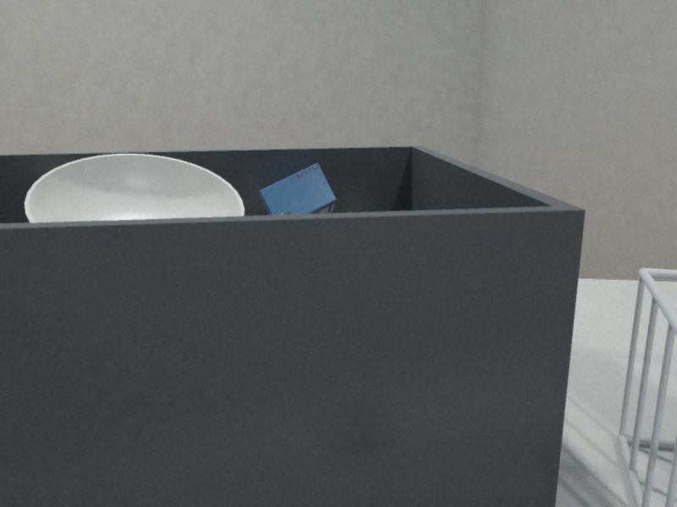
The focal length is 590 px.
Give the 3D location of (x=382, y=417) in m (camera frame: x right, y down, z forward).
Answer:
(0.027, 0.099, 0.357)

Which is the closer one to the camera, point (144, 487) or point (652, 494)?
point (144, 487)

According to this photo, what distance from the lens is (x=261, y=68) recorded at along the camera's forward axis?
8.997 ft

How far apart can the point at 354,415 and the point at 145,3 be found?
8.234 feet

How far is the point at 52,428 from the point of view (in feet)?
1.11

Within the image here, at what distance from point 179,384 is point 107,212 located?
31.0 centimetres

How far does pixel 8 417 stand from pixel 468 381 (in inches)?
10.42

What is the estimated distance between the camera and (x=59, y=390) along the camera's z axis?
332mm

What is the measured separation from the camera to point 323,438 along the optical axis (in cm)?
35.7

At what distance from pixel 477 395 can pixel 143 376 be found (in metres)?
0.20

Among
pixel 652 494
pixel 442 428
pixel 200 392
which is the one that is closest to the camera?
pixel 200 392

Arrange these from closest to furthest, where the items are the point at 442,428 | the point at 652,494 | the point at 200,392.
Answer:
the point at 200,392 < the point at 442,428 < the point at 652,494

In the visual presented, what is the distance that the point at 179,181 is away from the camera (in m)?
0.62

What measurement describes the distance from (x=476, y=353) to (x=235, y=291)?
14.6 centimetres

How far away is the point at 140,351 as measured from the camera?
0.33 metres

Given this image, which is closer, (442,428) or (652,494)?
(442,428)

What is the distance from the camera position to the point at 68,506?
352mm

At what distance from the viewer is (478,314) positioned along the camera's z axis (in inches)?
13.61

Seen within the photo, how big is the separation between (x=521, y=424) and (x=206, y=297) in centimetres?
20.8

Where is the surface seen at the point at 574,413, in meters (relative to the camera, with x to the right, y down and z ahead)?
(0.214, 0.146, 0.541)

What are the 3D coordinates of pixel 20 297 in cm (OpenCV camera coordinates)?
(-16.9, 2.3, 31.6)

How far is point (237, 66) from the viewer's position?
2688mm
